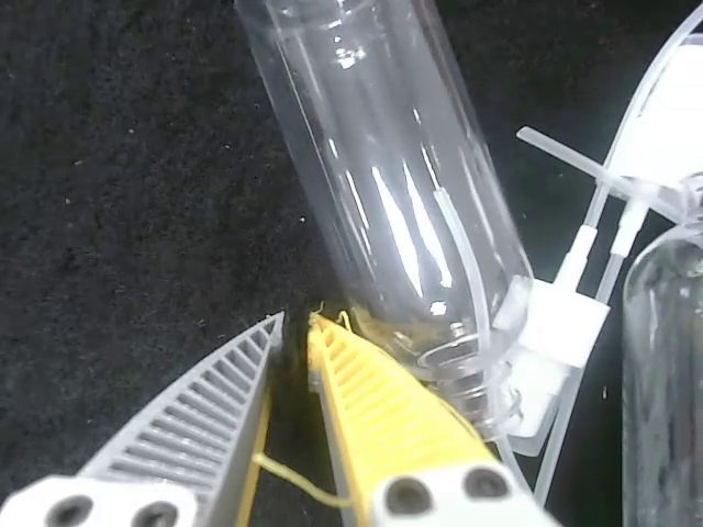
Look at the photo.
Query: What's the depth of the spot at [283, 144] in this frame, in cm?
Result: approximately 14.2 centimetres
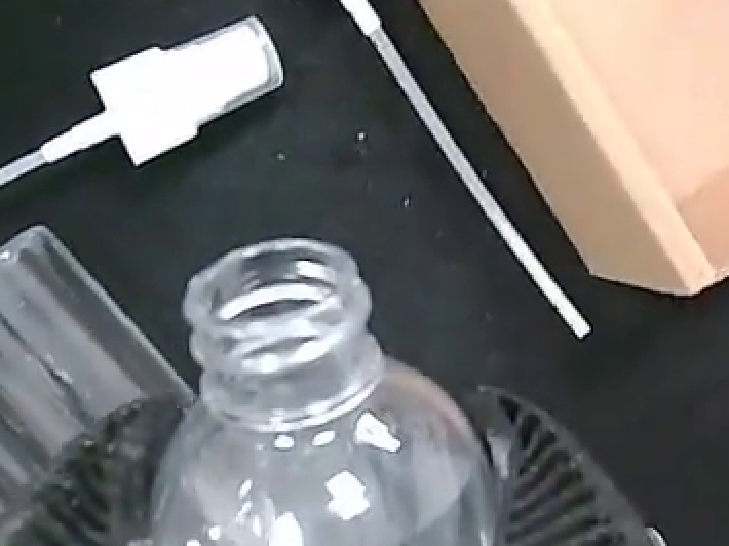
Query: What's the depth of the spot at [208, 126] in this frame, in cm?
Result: approximately 24.0 centimetres
